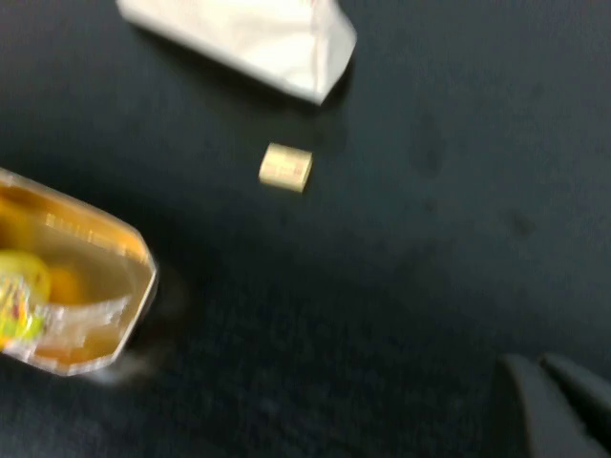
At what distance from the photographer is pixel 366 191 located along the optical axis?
432 millimetres

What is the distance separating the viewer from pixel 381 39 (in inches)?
18.85

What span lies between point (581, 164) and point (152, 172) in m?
0.322

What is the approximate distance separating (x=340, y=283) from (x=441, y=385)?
9.6 centimetres

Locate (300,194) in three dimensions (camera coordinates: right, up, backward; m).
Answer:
(-0.003, 0.036, -0.434)

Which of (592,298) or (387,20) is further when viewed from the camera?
(387,20)

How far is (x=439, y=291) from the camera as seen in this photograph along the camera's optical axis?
404 millimetres

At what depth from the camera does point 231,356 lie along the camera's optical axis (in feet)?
1.301

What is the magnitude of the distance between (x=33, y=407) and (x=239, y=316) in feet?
0.488

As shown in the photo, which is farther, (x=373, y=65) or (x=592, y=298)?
(x=373, y=65)

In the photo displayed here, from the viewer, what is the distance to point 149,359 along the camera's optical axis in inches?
15.69

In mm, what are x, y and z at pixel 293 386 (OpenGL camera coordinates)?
(-7, -97, -388)

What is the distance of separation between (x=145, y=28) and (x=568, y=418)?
0.484 m

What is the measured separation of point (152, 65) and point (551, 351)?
37.3 centimetres

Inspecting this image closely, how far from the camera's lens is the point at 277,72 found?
438 mm

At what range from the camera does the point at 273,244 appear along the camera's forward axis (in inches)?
16.60

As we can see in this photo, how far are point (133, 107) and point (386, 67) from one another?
0.206 metres

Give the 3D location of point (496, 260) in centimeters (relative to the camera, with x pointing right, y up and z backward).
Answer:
(13.6, -1.4, -41.0)

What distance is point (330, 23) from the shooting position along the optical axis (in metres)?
0.402

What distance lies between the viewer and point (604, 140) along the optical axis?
0.438 meters
